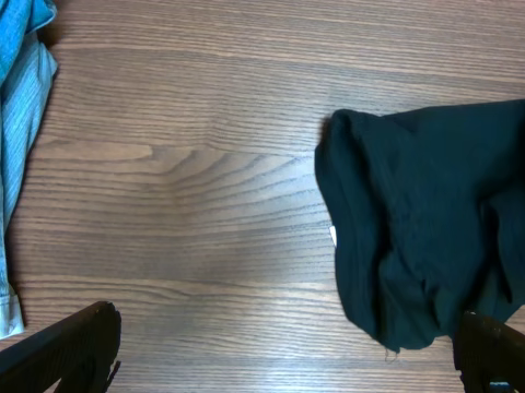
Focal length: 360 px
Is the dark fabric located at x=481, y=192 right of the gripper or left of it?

right

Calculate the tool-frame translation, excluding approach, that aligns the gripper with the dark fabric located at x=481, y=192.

right 19.2 cm / down 7.9 cm

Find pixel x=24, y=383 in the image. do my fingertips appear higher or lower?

higher

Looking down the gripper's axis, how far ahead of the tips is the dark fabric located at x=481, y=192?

25.0 cm

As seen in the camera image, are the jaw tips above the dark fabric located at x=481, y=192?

no

